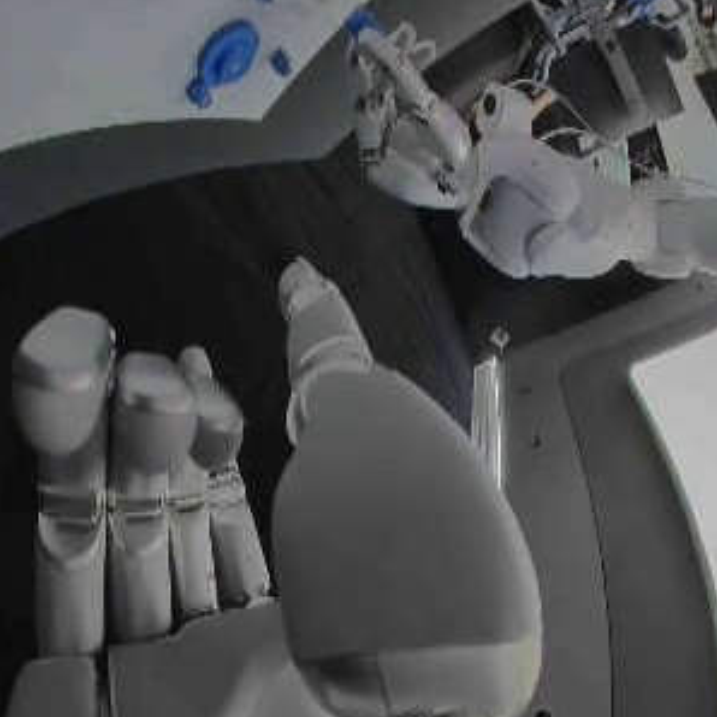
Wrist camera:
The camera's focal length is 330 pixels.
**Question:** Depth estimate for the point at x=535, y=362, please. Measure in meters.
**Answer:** about 2.668 m

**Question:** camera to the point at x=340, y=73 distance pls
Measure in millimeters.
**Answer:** about 448 mm

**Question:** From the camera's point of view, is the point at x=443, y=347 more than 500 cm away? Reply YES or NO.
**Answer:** NO

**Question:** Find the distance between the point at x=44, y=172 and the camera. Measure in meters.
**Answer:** about 0.172 m

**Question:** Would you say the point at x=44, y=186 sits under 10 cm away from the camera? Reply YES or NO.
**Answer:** NO

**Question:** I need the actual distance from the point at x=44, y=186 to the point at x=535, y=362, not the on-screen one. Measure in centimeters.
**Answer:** about 306.6 cm

